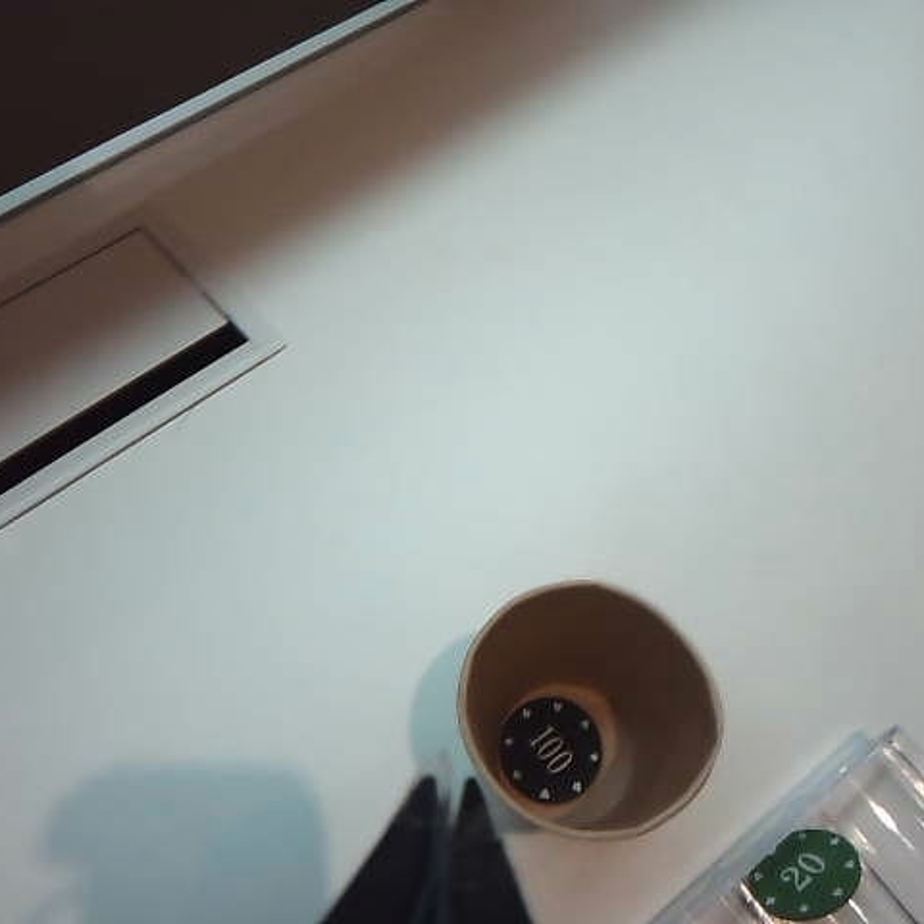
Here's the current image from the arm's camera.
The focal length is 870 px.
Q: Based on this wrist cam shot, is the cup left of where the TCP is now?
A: Nope.
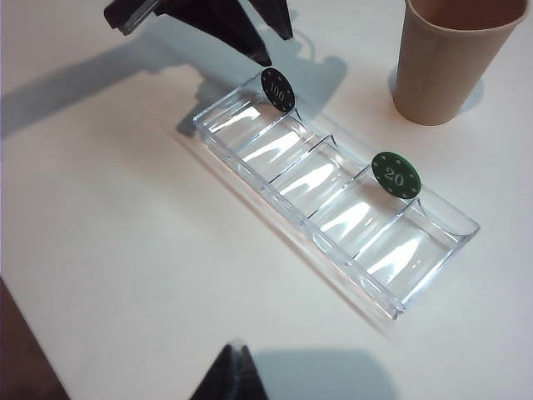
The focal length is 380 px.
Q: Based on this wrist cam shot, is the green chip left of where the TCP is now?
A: Nope.
